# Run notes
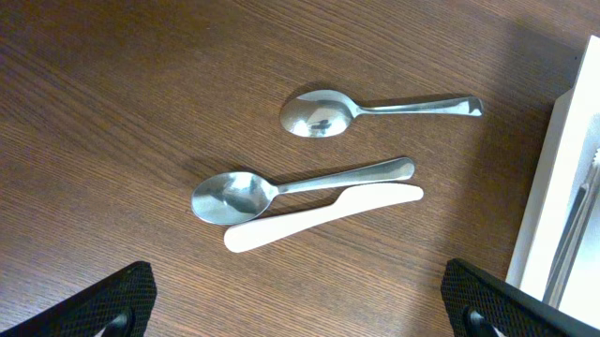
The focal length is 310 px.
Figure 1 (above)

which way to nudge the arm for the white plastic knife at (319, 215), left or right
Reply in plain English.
For the white plastic knife at (319, 215), it's right.

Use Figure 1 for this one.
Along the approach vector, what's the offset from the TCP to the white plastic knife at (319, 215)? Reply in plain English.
14.5 centimetres from the fingertips.

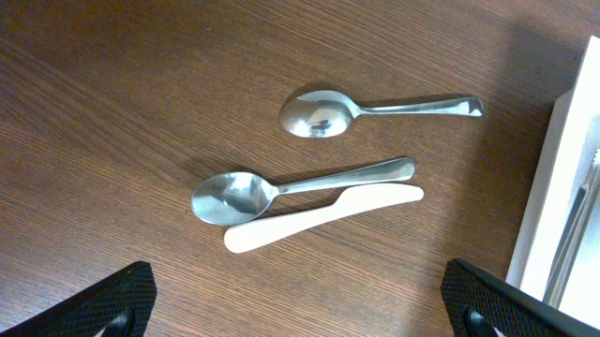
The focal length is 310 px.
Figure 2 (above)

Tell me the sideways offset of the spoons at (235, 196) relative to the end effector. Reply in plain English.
Roughly 5.2 centimetres to the left.

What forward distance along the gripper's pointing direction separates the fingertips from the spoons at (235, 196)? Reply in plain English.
Estimated 13.6 centimetres.

